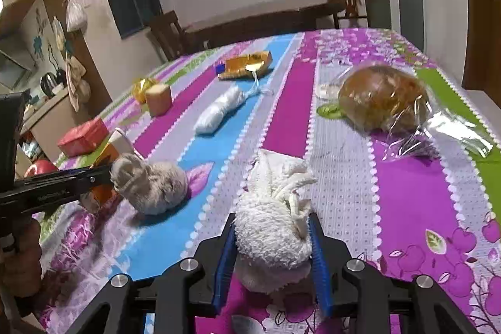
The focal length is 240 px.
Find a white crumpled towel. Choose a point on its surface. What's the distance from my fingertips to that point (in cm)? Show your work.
Where the fingertips would meet: at (275, 225), depth ≈ 12.9 cm
White crumpled towel: at (273, 228), depth ≈ 9.8 cm
Ahead = object depth - fingertip depth = 9.8 - 12.9 = -3.1 cm
Right of the fingertips ≈ -0.1 cm
Down from the fingertips ≈ -0.7 cm
Straight-line distance = √(ahead² + right² + down²) = √((-3.1)² + (-0.1)² + (-0.7)²) = 3.2 cm
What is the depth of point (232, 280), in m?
0.133
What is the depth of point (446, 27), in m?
1.565
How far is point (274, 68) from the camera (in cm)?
40.3
